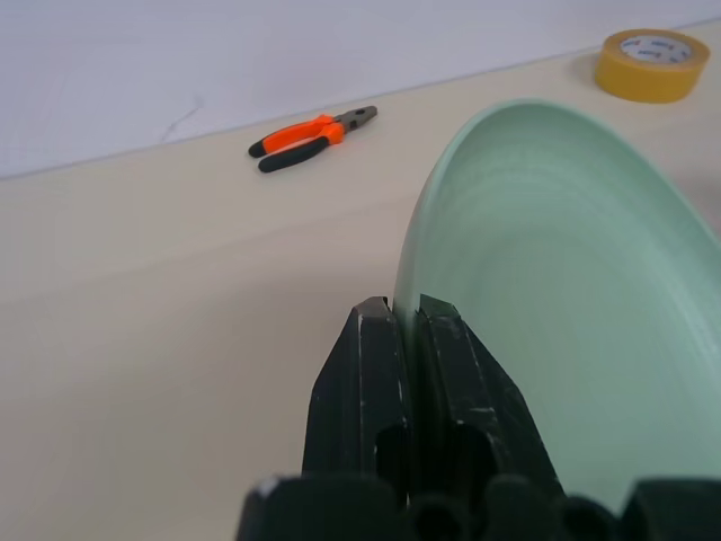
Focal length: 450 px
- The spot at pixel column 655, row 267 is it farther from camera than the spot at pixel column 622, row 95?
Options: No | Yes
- No
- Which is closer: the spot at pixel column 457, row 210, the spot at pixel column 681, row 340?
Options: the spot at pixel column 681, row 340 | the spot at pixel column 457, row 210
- the spot at pixel column 457, row 210
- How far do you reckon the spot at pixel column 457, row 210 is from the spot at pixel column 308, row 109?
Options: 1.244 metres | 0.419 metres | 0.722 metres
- 0.419 metres
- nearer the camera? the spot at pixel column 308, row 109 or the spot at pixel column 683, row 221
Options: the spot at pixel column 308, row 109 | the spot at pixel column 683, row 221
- the spot at pixel column 683, row 221
